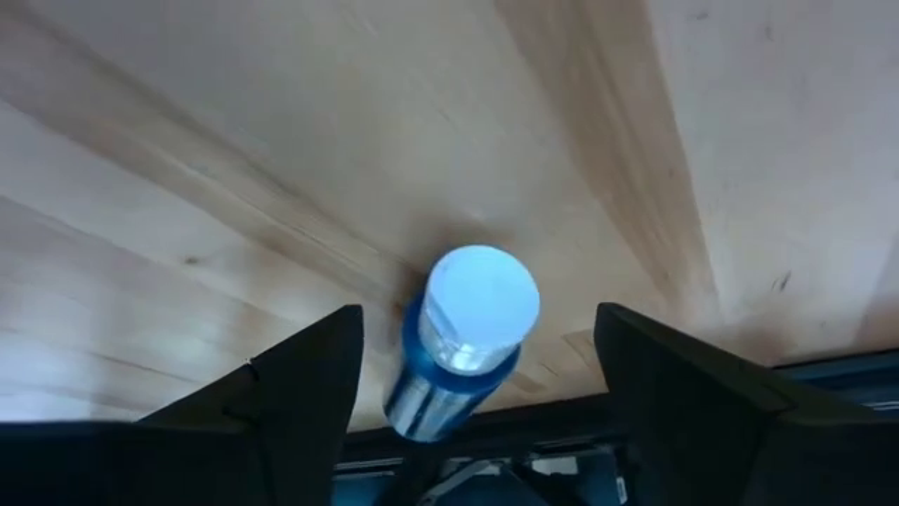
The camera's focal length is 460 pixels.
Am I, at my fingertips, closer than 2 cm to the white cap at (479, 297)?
Yes
